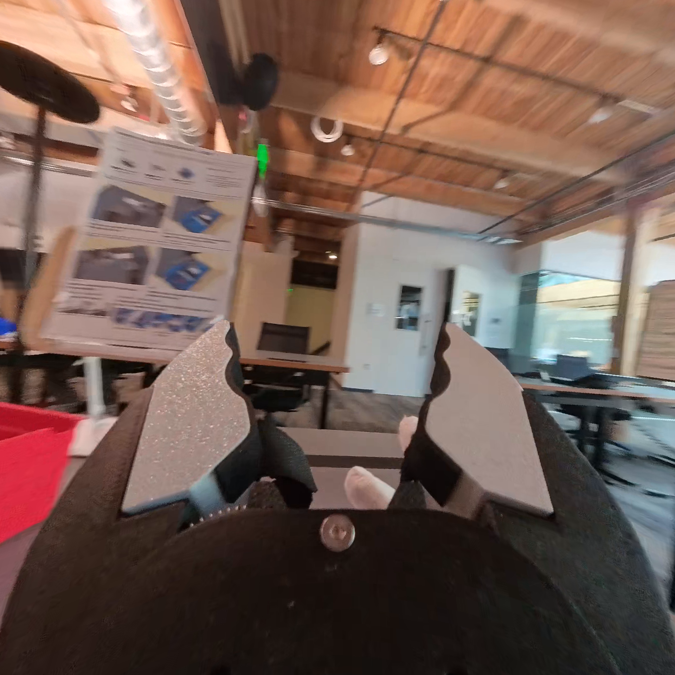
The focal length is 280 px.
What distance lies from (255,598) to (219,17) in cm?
279.1

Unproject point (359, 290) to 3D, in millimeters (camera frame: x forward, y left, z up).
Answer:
(4887, -385, 816)

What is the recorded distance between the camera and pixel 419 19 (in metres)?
2.21

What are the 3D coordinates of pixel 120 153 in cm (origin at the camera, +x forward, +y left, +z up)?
(55.5, 42.5, 36.1)

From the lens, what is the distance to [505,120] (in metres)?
3.07

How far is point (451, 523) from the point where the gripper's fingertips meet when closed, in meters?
0.10

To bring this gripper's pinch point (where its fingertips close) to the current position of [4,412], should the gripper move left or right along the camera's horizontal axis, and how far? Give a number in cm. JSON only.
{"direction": "left", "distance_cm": 37.2}

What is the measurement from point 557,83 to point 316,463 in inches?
152.54

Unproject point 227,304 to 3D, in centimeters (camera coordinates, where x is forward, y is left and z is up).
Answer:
(51.6, 20.0, 5.9)

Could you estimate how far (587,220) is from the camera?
4.02 m

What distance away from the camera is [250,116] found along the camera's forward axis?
2920mm

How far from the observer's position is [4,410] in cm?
31.6

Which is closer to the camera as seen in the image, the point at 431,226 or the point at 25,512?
the point at 25,512

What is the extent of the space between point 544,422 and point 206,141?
3666 millimetres

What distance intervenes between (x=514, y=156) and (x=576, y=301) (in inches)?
118.73

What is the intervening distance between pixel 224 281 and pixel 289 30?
310.4 centimetres

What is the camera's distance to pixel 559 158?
10.591 feet

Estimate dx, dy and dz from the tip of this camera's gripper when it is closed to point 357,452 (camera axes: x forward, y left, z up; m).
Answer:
(0.412, -0.039, -0.235)

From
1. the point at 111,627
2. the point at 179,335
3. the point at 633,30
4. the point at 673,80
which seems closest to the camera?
the point at 111,627

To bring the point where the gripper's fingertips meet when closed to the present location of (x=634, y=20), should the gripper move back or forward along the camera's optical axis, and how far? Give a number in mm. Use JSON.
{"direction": "forward", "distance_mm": 1776}

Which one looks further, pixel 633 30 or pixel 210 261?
pixel 633 30

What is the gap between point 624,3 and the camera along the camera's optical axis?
1.90 meters

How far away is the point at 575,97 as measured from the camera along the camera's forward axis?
8.944 feet

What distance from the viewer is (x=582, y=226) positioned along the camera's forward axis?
160.47 inches

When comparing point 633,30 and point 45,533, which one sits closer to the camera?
point 45,533

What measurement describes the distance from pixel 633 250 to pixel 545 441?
4974 millimetres

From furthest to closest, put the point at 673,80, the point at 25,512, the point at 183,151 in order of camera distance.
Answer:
the point at 673,80, the point at 183,151, the point at 25,512
